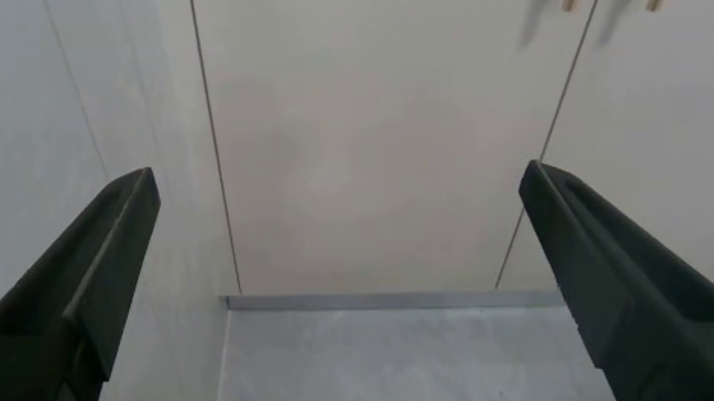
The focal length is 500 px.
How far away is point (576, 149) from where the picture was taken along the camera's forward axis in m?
0.628

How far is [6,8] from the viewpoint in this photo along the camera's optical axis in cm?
21.1

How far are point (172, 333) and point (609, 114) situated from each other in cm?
54.7

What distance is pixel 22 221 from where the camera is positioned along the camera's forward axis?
0.225 m

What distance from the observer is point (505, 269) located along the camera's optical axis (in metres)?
0.767

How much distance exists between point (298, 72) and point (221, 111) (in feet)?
0.326

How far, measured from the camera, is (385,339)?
0.829 meters

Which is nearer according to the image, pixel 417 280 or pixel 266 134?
pixel 266 134

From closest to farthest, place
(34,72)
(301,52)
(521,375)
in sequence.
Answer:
(34,72) → (301,52) → (521,375)

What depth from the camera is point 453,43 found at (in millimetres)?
520

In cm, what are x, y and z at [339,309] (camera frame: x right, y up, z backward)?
(-3.3, -19.1, -86.5)

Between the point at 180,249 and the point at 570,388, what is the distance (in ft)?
2.074

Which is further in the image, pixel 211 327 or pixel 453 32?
pixel 211 327

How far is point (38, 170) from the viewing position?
0.240 m

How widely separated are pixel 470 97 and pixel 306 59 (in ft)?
0.618

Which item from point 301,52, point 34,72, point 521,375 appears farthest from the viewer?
point 521,375

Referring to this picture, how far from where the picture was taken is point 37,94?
23.9cm

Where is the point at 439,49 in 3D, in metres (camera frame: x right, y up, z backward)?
(0.084, 0.156, -0.523)

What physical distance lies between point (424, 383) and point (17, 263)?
2.193 feet

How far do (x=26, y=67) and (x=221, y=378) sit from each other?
0.625 metres

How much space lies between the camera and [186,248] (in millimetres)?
548

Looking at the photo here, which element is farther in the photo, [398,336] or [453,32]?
[398,336]

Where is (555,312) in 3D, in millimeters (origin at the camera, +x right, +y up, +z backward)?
(344, -197, -900)
